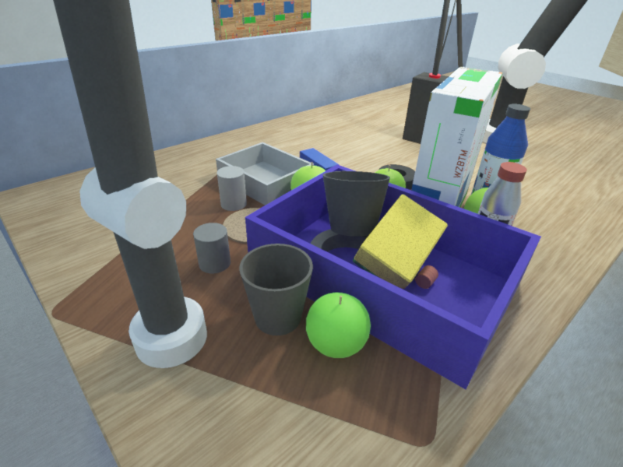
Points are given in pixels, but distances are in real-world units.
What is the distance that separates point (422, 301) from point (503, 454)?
0.802 metres

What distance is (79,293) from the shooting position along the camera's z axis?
18.62 inches

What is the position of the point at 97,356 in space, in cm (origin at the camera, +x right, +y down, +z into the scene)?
(-22.1, 12.7, 40.2)

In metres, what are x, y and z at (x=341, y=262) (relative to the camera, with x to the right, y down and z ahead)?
(0.032, 0.031, 0.418)

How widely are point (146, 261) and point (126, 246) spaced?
0.020m

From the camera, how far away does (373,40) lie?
1132 mm

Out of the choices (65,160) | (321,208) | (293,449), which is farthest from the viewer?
(65,160)

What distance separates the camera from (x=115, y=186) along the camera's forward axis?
11.30 inches

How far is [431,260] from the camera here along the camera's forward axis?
0.539 m

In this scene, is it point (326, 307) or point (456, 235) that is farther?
point (456, 235)

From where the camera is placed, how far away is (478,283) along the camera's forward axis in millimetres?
503

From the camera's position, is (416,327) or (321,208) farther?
(321,208)

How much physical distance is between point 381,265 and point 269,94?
2.214 ft

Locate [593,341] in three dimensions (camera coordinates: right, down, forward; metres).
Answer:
(0.880, 0.336, 1.214)

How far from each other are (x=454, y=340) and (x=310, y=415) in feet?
0.492

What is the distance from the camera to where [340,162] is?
2.613ft

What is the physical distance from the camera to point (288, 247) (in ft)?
1.420

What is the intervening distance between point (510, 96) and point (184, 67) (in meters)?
0.689

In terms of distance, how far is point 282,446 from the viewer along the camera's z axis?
0.334 metres

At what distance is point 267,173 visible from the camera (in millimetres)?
737

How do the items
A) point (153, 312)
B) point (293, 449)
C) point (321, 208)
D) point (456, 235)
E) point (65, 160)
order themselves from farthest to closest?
point (65, 160) → point (321, 208) → point (456, 235) → point (153, 312) → point (293, 449)

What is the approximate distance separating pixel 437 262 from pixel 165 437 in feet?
1.262
